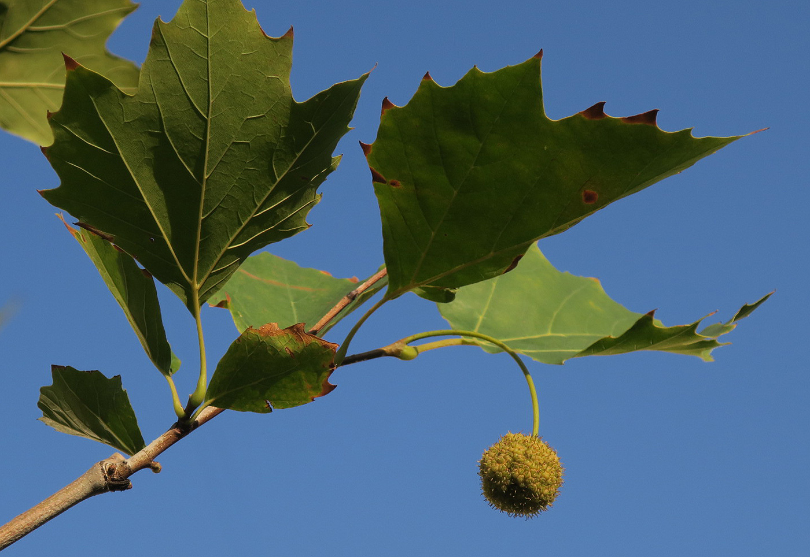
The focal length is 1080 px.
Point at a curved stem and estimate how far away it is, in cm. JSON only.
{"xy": [489, 340], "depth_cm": 37.1}
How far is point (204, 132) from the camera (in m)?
0.298
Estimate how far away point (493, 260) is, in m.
0.322
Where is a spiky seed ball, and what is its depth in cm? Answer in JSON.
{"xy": [520, 474], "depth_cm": 38.5}
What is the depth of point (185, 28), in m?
0.287
